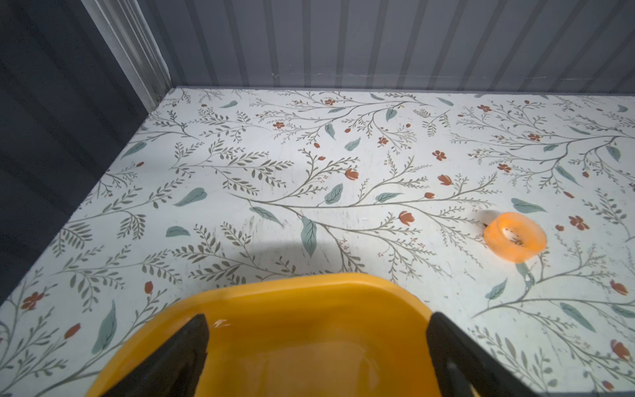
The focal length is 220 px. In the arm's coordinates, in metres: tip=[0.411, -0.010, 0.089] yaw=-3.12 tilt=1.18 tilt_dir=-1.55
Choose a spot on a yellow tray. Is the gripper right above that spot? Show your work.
Yellow tray: pixel (309, 288)
Spot straight below the gripper: (316, 356)
Error right in the image ≈ -0.003 m
Error up in the image ≈ 0.020 m
Image right, in the arm's axes = (cos(yaw), sin(yaw)) = (cos(-3.12), sin(-3.12)) = (-1.000, -0.022)
Image up, in the arm's axes = (-sin(yaw), cos(yaw)) = (0.022, -1.000)
Move = error right · image right + error up · image up = -0.003 · (-1.000, -0.022) + 0.020 · (0.022, -1.000) = (0.003, -0.020) m
New position = tip + move = (0.411, -0.010) + (0.003, -0.020) = (0.414, -0.030) m
Distance to move = √(0.003² + (-0.020)²) = 0.02022 m
Lined up (within 0.02 m)? 0.02022 ≥ 0.02, so no
